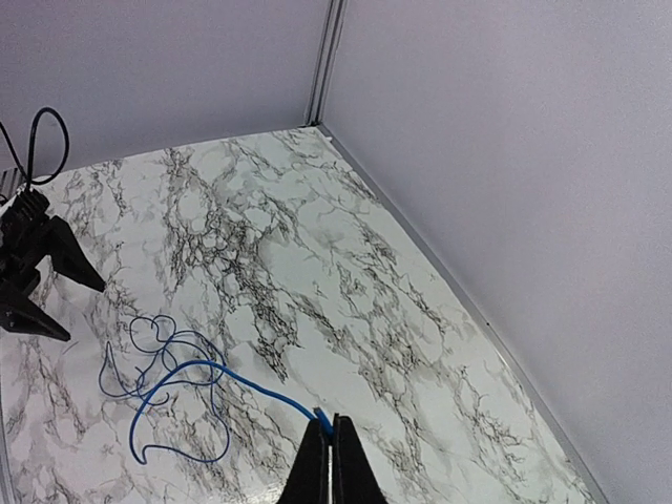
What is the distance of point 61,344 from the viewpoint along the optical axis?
385 millimetres

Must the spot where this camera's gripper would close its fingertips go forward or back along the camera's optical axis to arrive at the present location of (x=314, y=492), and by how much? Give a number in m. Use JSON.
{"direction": "back", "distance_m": 0.034}

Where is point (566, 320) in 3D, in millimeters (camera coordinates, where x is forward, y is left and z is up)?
(427, -336, -101)

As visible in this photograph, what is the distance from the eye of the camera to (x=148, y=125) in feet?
2.317

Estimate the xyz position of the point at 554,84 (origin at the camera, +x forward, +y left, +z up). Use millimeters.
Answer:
(363, -287, 208)

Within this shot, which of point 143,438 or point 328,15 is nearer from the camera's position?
point 143,438

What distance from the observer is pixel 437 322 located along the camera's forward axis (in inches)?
21.09

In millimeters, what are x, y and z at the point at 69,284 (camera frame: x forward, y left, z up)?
(448, 386, -52)

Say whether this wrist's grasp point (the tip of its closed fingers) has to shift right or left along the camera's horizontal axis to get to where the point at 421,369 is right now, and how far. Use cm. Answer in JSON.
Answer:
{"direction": "right", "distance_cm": 13.0}

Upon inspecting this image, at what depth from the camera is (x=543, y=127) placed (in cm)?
39.9

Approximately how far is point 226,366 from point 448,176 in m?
0.451

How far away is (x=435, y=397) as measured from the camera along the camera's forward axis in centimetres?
44.9

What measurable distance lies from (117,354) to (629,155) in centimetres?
67.0

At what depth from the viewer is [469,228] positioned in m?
0.561

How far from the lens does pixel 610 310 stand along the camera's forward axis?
36.3 cm

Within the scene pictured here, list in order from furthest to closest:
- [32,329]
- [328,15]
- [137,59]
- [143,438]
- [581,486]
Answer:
[328,15] → [137,59] → [581,486] → [143,438] → [32,329]

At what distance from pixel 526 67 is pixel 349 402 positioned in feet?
1.628

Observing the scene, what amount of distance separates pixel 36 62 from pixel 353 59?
0.662 m

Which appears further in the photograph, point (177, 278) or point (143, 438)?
point (177, 278)

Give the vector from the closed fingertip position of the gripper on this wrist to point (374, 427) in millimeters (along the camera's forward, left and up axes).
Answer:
(316, -57, -169)

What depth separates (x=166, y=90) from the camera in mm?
670

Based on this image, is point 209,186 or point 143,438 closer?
point 143,438

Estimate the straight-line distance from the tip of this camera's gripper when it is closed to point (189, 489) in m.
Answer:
0.343

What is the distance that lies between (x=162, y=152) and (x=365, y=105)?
44.0 cm

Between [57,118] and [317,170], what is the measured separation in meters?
0.567

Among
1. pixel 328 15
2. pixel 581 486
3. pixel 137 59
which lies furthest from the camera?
pixel 328 15

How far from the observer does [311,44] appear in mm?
755
